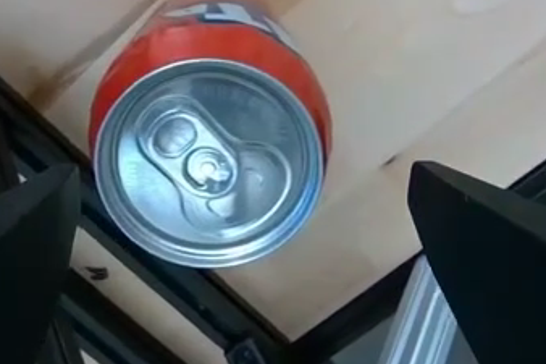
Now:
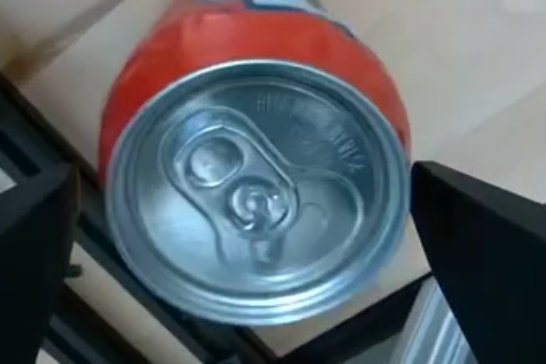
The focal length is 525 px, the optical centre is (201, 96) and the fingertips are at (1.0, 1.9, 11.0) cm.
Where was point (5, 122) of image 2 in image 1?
[32, 142]
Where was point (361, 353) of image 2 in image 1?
[365, 333]
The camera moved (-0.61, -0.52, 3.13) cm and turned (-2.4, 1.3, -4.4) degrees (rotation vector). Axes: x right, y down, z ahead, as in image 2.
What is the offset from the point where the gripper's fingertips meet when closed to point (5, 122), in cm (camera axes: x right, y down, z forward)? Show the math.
In image 1: (32, 142)
Lens distortion: small
Corrected for the turn = (32, 142) rotated by (2.4, -1.3, 4.4) degrees = (17, 107)
Parallax in y = 107 − 122 = -15 px
Pixels from centre = 107 − 96 = 11 px
Depth = (focal length × move down − pixels from centre × move ahead) / parallax = (525 × (-0.52) − 11 × 3.13) / (-15) = (-273 − 34.43) / (-15) = -307.43 / (-15) = 20.5 cm
Right of the camera = (x − centre x) × depth / focal length = (5 − 201) × 20.5 / 525 = -7.7 cm
Down from the camera = (y − centre y) × depth / focal length = (122 − 96) × 20.5 / 525 = 1.0 cm
From the fingertips = (right, down, depth) − fingertips = (-7.7, 1.0, 20.5) − (1.0, 1.9, 11.0) = (-8.7, -0.9, 9.5) cm
Would the fingertips close on that exact spot? no
